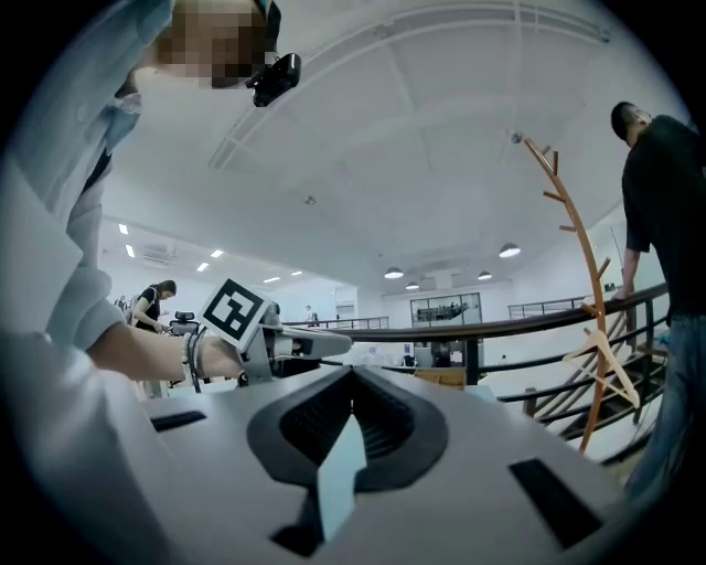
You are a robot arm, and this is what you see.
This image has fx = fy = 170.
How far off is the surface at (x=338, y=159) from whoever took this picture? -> Looking through the camera, the surface at (x=338, y=159) is about 2587 mm away.
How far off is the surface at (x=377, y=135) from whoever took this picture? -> Looking through the camera, the surface at (x=377, y=135) is about 2146 mm away.
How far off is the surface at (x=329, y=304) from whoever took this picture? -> Looking through the camera, the surface at (x=329, y=304) is about 6395 mm away.
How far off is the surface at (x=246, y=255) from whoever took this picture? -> Looking through the camera, the surface at (x=246, y=255) is about 2927 mm away.
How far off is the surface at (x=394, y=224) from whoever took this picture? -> Looking through the camera, the surface at (x=394, y=224) is about 4587 mm away.
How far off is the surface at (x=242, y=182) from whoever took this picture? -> Looking through the camera, the surface at (x=242, y=182) is about 2497 mm away.
